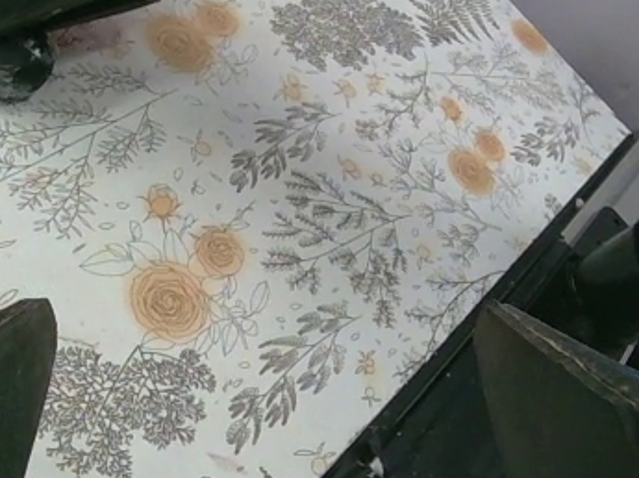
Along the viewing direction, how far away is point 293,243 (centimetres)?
~39.9 cm

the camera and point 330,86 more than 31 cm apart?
yes

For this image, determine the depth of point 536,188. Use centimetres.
~54.9 cm

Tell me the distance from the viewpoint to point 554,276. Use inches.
~19.5 in

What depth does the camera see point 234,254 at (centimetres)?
~37.5 cm

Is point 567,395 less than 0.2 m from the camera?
yes

